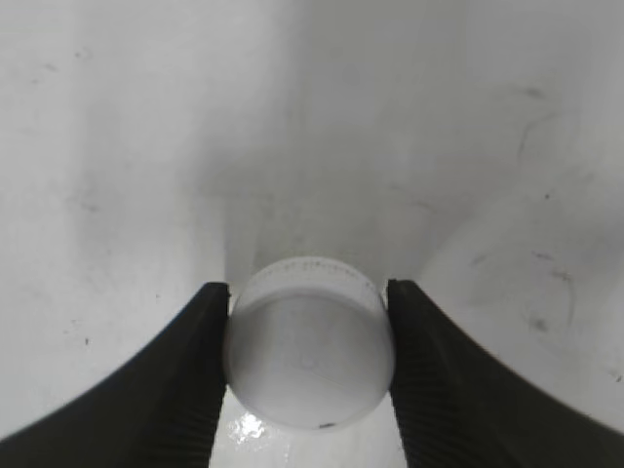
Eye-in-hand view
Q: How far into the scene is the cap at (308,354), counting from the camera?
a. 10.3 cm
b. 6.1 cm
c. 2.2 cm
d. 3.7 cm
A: a
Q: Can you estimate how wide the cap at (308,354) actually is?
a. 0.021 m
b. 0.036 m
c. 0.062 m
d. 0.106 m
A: b
